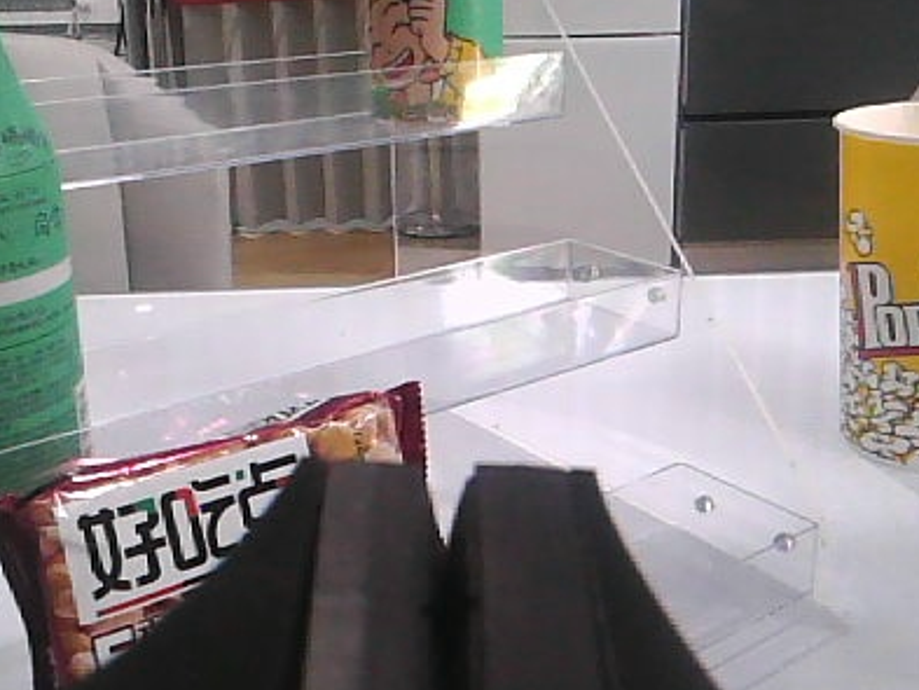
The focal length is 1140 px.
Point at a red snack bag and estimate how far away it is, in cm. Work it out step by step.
Pixel: (101, 548)
Edges: (17, 600), (423, 419)
Size in pixels = sqrt((423 - 17)^2 + (600 - 419)^2) = 445 px
Physical size ≈ 13.9 cm
Distance from the camera = focal length * physical size / size in pixels = 1140 * 13.9 / 445 = 35.6 cm
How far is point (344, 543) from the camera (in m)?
0.10
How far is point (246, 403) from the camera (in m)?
0.39
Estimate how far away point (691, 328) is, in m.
0.82
